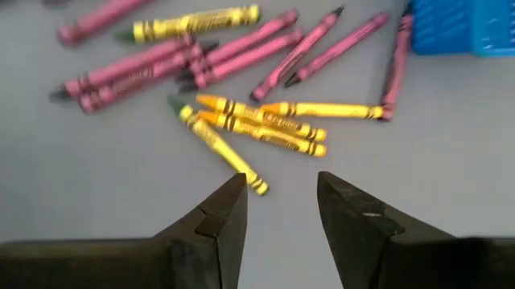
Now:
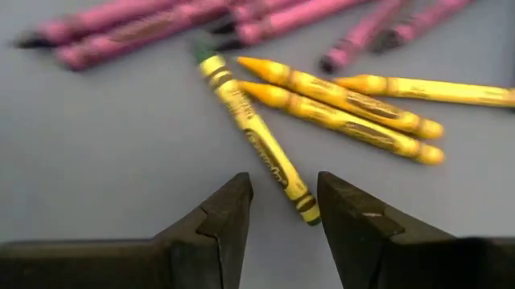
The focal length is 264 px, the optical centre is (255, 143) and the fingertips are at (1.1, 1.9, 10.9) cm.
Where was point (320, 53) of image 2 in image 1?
[249, 90]
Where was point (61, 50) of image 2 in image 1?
[79, 102]
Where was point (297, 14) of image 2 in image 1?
[231, 67]
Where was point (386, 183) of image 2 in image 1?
[292, 171]
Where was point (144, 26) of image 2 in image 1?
[133, 80]
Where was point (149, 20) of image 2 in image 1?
[136, 75]
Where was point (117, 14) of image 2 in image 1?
[116, 72]
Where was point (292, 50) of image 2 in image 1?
[230, 89]
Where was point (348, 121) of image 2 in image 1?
[268, 133]
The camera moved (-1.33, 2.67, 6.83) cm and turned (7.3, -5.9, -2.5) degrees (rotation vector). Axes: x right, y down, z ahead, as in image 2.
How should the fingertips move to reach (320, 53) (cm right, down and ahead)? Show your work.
Same point in image 1: (249, 90)
Lens distortion: small
Corrected for the turn = (249, 90) rotated by (-7.3, 5.9, 2.5) degrees = (278, 125)
Parallax in y = 125 − 53 = 72 px
Pixels from centre = 125 − 143 = -18 px
Depth = (focal length × move down − pixels from centre × move ahead) ÷ parallax = (264 × 2.67 − (-18) × 6.83) ÷ 72 = (704.88 − (-122.94)) ÷ 72 = 827.82 ÷ 72 = 11.5 cm
Right of the camera = (x − centre x) × depth ÷ focal length = (320 − 255) × 11.5 ÷ 264 = 2.8 cm
Down from the camera = (y − centre y) × depth ÷ focal length = (53 − 143) × 11.5 ÷ 264 = -3.9 cm
From the fingertips = (right, down, depth) − fingertips = (2.8, -3.9, 11.5) − (1.1, 1.9, 10.9) = (1.7, -5.8, 0.6) cm
Is that point where the fingertips would close? no
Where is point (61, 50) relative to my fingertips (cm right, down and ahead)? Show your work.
Same point in image 1: (79, 102)
Lens distortion: small
Corrected for the turn = (79, 102) rotated by (-7.3, 5.9, 2.5) degrees = (119, 131)
Parallax in y = 131 − 50 = 81 px
Pixels from centre = 131 − 143 = -12 px
Depth = (focal length × move down − pixels from centre × move ahead) ÷ parallax = (264 × 2.67 − (-12) × 6.83) ÷ 81 = (704.88 − (-81.96)) ÷ 81 = 786.84 ÷ 81 = 9.7 cm
Right of the camera ≈ -7.3 cm
Down from the camera ≈ -3.5 cm
From the fingertips = (right, down, depth) − fingertips = (-7.3, -3.5, 9.7) − (1.1, 1.9, 10.9) = (-8.4, -5.4, -1.2) cm
Is that point where the fingertips would close? no
